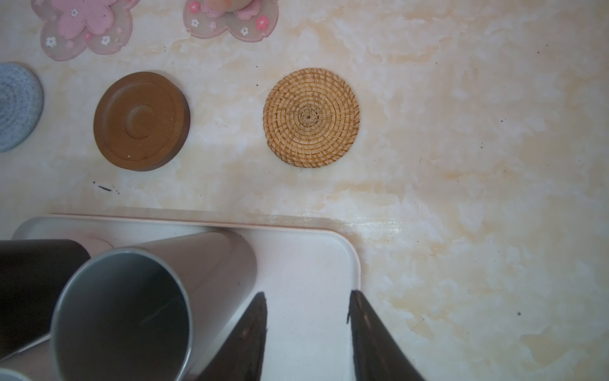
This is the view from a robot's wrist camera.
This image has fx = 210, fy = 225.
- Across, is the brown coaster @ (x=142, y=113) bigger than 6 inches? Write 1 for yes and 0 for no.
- 0
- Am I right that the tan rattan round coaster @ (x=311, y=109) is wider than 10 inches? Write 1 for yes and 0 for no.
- 0
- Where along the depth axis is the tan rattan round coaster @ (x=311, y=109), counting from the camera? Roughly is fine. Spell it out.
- Nine inches.
